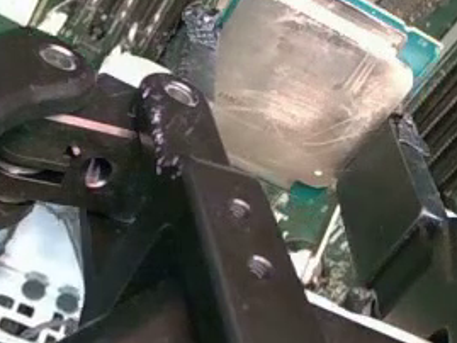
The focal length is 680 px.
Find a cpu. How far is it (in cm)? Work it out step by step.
Location: (301, 77)
Opposite edges: (218, 34), (376, 123)
Apparent span = √((376 − 218)² + (123 − 34)²) = 181 px
True span ≈ 4.1 cm
Depth = focal length × true span ÷ apparent span = 680 × 4.1 ÷ 181 = 15.4 cm
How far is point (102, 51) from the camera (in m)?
0.22
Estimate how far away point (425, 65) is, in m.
0.15
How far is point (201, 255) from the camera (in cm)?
7.7
